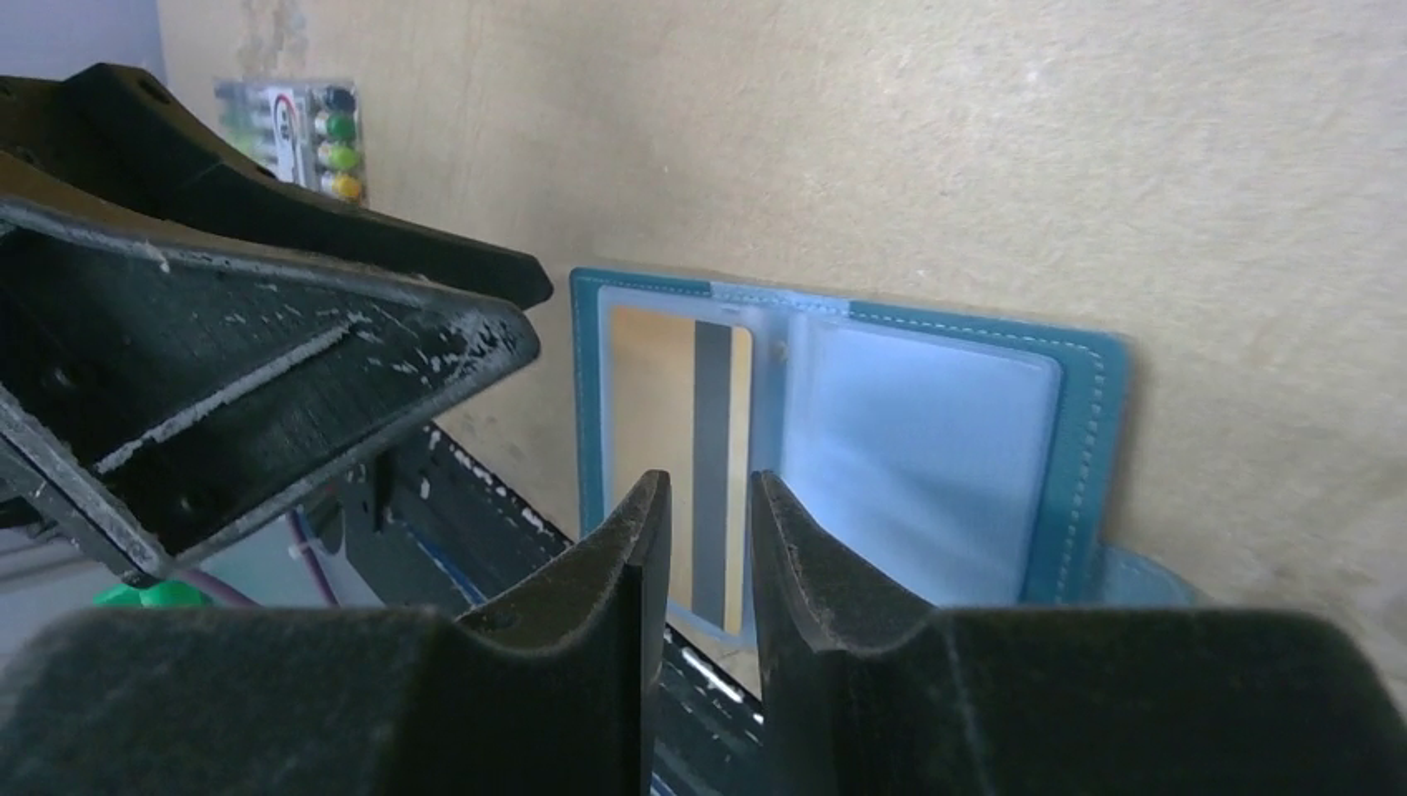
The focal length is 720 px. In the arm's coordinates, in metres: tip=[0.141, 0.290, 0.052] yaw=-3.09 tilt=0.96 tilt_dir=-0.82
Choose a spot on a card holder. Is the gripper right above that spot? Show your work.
Card holder: pixel (925, 415)
Spot straight below the gripper: (810, 448)
Error right in the picture ~ 0.029 m
Error up in the picture ~ 0.013 m
Picture right, in the arm's axes = (cos(yaw), sin(yaw)) = (cos(-3.09), sin(-3.09)) = (-0.999, -0.052)
Picture up, in the arm's axes = (-sin(yaw), cos(yaw)) = (0.052, -0.999)
Move = error right * picture right + error up * picture up = 0.029 * (-0.999, -0.052) + 0.013 * (0.052, -0.999) = (-0.028, -0.014) m
New position = tip + move = (0.141, 0.290) + (-0.028, -0.014) = (0.113, 0.276) m
Distance to move = sqrt((-0.028)**2 + (-0.014)**2) = 0.031 m
Lined up (within 0.02 m)? 0.031 >= 0.02, so no
